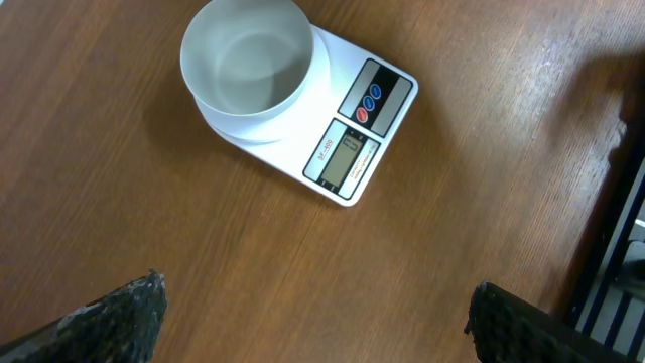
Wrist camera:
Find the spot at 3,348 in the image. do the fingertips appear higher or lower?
higher
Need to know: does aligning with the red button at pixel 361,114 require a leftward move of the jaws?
no
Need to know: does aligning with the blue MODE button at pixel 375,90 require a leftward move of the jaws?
no
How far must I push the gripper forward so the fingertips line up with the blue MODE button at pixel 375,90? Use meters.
0.274
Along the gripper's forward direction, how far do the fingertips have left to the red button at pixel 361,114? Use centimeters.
26.1
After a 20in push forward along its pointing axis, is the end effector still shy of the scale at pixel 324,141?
no
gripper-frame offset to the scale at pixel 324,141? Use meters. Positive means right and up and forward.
0.001, -0.037, 0.246
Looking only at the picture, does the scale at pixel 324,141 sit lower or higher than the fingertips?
higher
